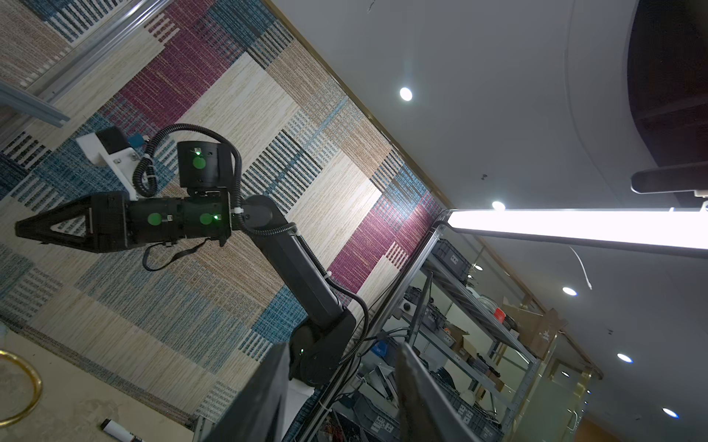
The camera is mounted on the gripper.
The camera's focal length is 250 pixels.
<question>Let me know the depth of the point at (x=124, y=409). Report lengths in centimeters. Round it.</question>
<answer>55 cm</answer>
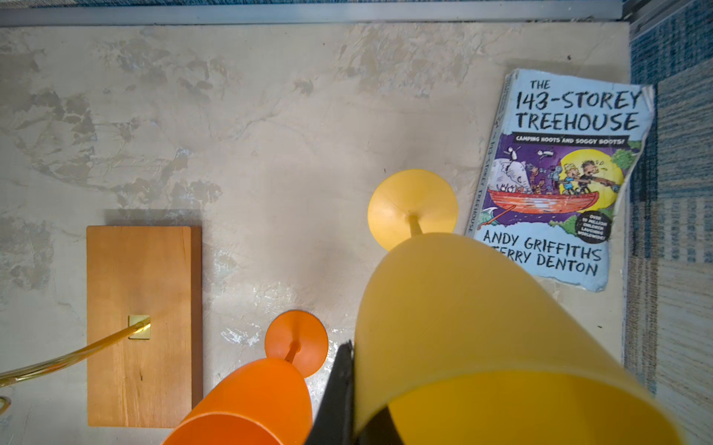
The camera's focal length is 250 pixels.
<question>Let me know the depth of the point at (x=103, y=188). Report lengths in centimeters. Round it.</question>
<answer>30 cm</answer>
